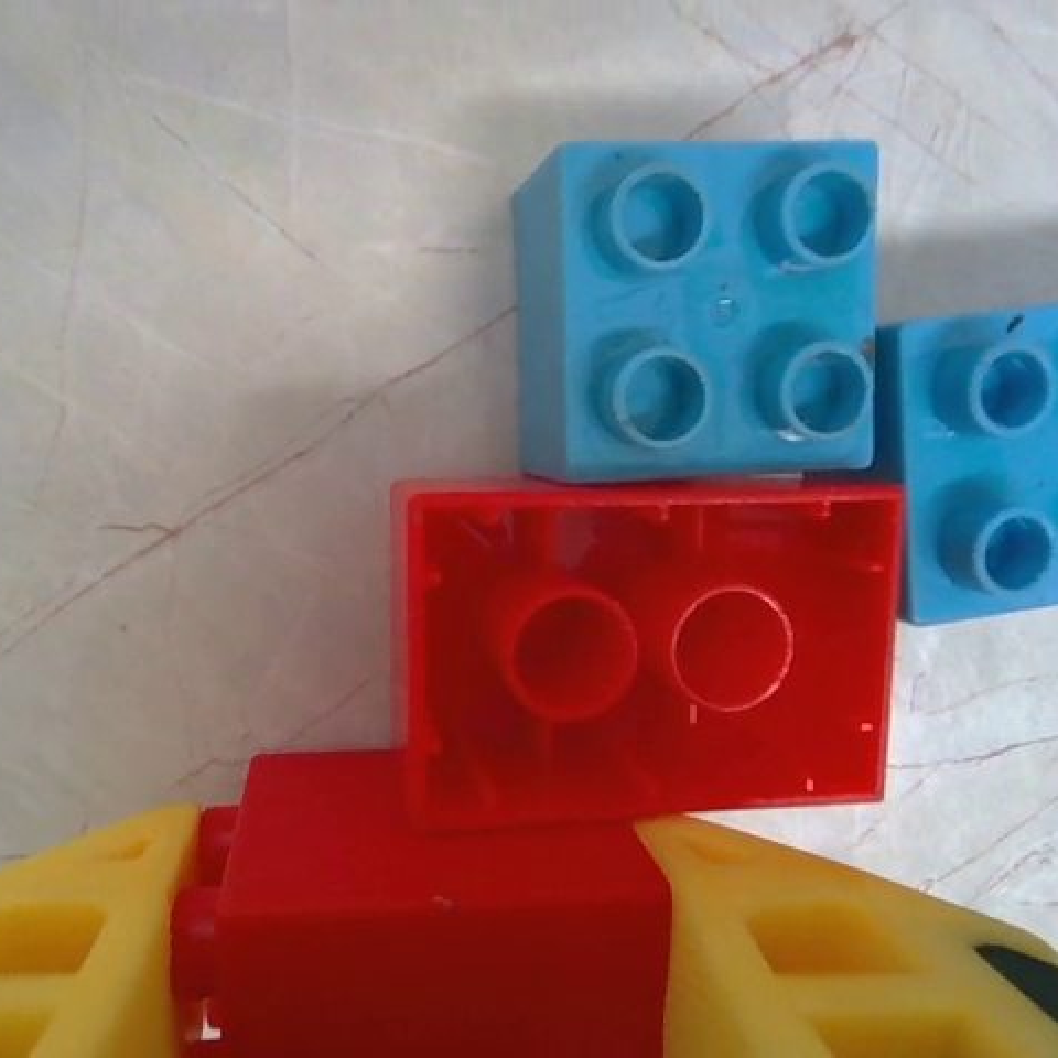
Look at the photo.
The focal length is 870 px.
Q1. The light blue brick located at (702, 309) less wide than 20 mm? (yes/no)
A1. No

Q2. depth from camera for the upturned red brick located at (646, 651)
Reply in plain English.
A2. Measured from the camera, the upturned red brick located at (646, 651) is 84 mm away.

Q3. Please give distance of the tabletop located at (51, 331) from the upturned red brick located at (646, 651). Reply in plain English.
A3. The vector from the tabletop to the upturned red brick located at (646, 651) has a length of 71 mm.

